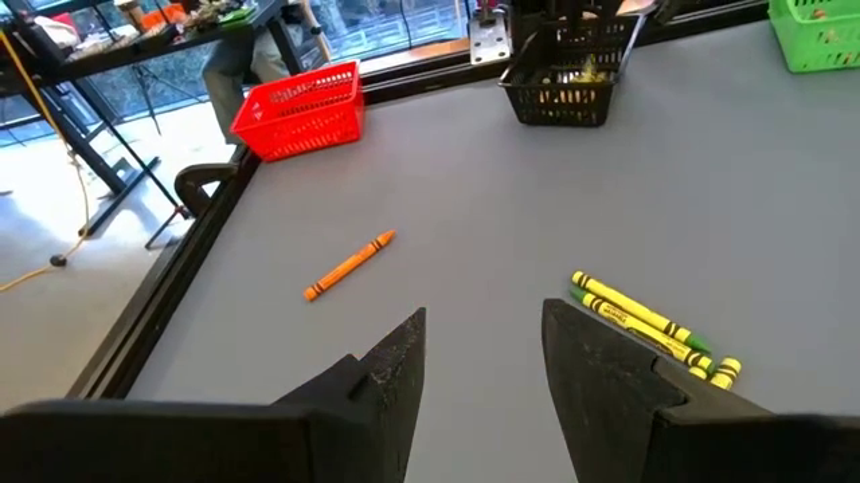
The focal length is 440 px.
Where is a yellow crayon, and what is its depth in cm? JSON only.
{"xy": [608, 310], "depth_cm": 26.9}
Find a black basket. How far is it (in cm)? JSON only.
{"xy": [554, 101], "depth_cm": 42.0}
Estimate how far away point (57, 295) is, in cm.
197.4
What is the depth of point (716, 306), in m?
0.26
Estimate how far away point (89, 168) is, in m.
2.48
